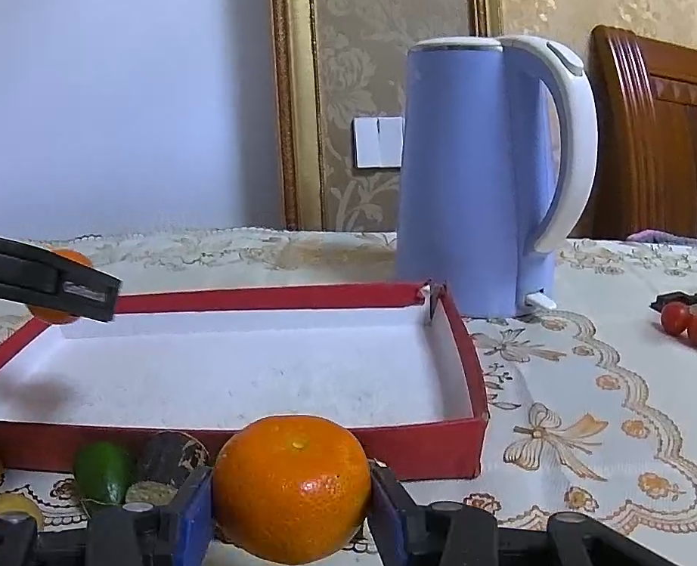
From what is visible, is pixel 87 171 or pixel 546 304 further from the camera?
pixel 87 171

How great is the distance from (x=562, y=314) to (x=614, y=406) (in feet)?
0.51

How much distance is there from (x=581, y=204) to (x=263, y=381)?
267mm

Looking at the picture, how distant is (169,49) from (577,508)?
40.00 inches

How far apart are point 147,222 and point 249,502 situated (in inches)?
40.28

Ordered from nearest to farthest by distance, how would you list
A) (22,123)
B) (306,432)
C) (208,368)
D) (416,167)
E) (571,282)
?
(306,432)
(208,368)
(416,167)
(571,282)
(22,123)

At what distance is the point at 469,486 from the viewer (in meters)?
0.26

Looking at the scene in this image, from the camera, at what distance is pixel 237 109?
1022 millimetres

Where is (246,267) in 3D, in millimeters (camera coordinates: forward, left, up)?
(600, 108, 18)

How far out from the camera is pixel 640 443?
0.28m

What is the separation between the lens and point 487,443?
11.54 inches

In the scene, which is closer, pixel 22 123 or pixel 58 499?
pixel 58 499

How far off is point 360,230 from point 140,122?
18.41 inches

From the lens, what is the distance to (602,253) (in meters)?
0.64

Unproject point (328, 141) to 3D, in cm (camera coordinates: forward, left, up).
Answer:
(97.3, 3.2, 24.8)

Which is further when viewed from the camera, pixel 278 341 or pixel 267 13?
pixel 267 13

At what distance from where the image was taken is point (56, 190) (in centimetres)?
101.0

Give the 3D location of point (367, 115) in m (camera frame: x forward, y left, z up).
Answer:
(0.970, -0.038, 0.294)

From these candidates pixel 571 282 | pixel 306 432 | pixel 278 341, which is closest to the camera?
pixel 306 432

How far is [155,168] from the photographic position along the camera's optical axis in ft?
3.38

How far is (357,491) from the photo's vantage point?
0.12 metres

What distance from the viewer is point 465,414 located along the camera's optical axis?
11.84 inches

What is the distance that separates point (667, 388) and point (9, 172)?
3.750 ft
